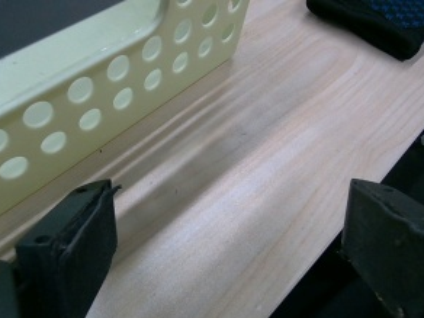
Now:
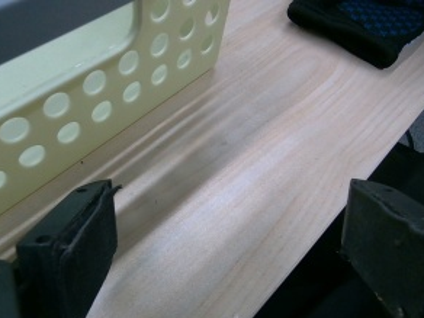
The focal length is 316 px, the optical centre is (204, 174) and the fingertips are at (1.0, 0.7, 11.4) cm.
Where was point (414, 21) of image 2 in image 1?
out of view
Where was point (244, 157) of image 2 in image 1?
[265, 148]
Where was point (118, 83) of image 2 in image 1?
[140, 69]
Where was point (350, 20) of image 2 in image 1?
[371, 10]
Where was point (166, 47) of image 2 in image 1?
[188, 33]
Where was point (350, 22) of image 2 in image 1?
[371, 12]
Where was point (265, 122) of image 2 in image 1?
[285, 113]
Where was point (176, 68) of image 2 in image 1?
[197, 57]
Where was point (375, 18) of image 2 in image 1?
[396, 8]
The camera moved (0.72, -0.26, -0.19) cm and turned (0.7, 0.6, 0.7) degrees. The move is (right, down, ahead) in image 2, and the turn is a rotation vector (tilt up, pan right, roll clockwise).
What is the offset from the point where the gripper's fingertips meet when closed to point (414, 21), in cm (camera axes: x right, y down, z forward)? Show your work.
Same point in image 1: out of view, so can't triangulate
Depth: about 19.6 cm
Right of the camera: about 13.2 cm
Down from the camera: about -9.6 cm
Offset = (right, down, depth) - fingertips = (13.2, -9.6, 19.6) - (1.0, 0.7, 11.4) = (12.2, -10.3, 8.2) cm
Would closing now pinch that exact spot? no
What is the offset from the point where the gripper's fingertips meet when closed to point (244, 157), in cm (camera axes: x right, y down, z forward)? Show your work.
Same point in image 1: (265, 148)
Lens distortion: small
With the camera's turn undone = (265, 148) rotated by (-0.7, -0.6, -0.7) degrees = (261, 151)
Disparity in x = 261 - 244 = 17 px
Pixels from centre = 261 - 204 = 57 px
Depth = (focal length * move right - pixels from centre * move ahead) / disparity = (316 * 0.72 - 57 * (-0.19)) / 17 = (227.52 - (-10.83)) / 17 = 238.35 / 17 = 14.0 cm
Right of the camera = (x - centre x) * depth / focal length = (244 - 204) * 14.0 / 316 = 1.8 cm
Down from the camera = (y - centre y) * depth / focal length = (157 - 174) * 14.0 / 316 = -0.8 cm
Offset = (right, down, depth) - fingertips = (1.8, -0.8, 14.0) - (1.0, 0.7, 11.4) = (0.8, -1.5, 2.6) cm
Would closing now pinch that exact spot? no
